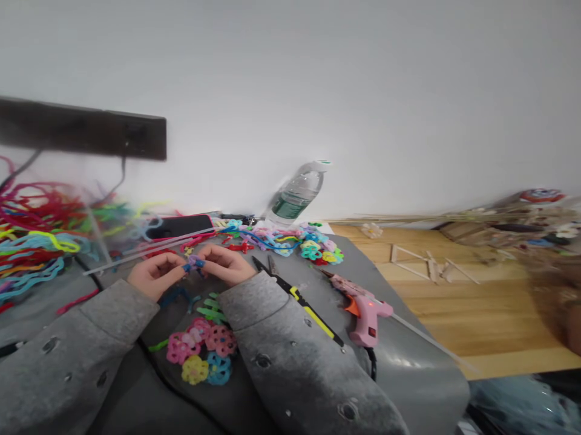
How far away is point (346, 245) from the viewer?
553mm

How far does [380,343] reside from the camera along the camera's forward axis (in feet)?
1.265

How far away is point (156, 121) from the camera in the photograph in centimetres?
21.9

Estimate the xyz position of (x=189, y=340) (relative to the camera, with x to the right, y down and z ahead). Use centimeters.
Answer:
(-11.9, 20.6, 20.7)

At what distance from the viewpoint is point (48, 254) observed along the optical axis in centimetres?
16.0

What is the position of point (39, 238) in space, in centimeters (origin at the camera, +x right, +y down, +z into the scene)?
(-33.5, 4.0, 15.1)

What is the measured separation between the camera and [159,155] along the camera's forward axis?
26.0 centimetres

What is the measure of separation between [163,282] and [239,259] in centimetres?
11.4

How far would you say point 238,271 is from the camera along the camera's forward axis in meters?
0.252

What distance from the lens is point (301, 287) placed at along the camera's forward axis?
37.7 centimetres

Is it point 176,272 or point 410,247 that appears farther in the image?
point 410,247

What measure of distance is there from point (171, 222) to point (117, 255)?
0.266 meters

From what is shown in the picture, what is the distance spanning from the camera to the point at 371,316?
1.205 ft

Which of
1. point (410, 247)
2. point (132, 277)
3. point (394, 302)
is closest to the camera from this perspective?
point (132, 277)

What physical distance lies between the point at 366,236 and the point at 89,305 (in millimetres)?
642

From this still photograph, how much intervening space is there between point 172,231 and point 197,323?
38.1 cm

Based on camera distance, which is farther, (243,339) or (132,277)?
(243,339)

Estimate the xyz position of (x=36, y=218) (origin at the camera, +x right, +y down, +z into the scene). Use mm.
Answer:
(-374, 1, 165)

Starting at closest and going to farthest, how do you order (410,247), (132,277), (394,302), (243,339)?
1. (132,277)
2. (243,339)
3. (394,302)
4. (410,247)

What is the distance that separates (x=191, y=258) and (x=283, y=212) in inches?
10.00

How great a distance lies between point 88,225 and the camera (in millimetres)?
222

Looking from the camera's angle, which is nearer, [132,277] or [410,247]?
[132,277]

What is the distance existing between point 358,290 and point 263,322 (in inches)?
8.61
